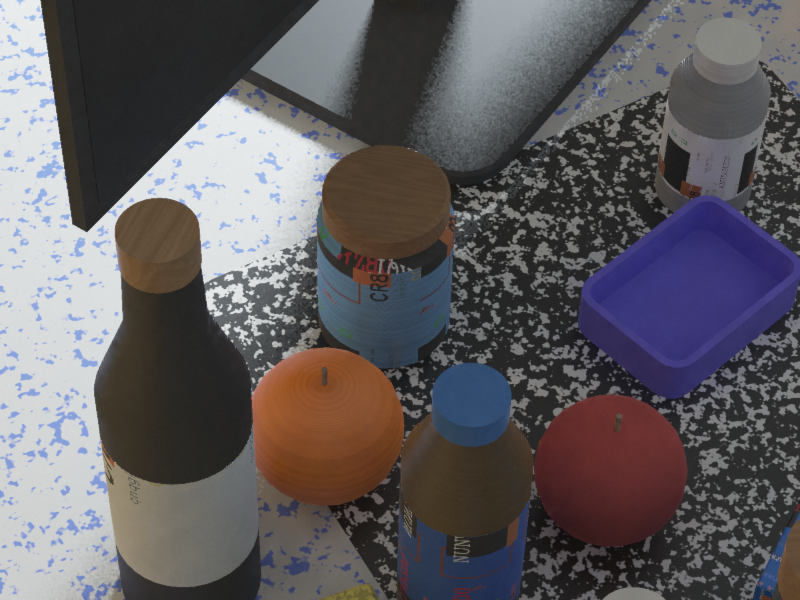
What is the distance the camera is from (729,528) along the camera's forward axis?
40.52 inches

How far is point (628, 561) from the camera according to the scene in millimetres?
1018

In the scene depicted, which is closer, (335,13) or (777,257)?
(777,257)

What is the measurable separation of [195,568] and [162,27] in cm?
22.1

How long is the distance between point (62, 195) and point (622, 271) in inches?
10.75

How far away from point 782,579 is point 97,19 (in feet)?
1.253

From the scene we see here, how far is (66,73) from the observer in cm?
91.7

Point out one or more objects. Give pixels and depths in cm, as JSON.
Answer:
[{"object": "bottle", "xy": [464, 493], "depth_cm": 90.5}]

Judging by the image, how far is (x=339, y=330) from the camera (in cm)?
106.2

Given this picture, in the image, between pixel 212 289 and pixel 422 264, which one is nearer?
pixel 422 264

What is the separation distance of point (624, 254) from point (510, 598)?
0.638 ft

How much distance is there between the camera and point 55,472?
3.417 feet

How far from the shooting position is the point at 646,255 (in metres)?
1.106

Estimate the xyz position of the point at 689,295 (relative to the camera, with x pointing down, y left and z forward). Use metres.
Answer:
(-0.002, -0.136, 1.105)

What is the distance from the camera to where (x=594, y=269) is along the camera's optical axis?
1118mm

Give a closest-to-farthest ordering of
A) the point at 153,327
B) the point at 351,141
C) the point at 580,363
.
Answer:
the point at 153,327, the point at 580,363, the point at 351,141

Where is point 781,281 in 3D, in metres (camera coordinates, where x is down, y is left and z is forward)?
(-0.009, -0.180, 1.109)

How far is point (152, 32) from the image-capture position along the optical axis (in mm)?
959
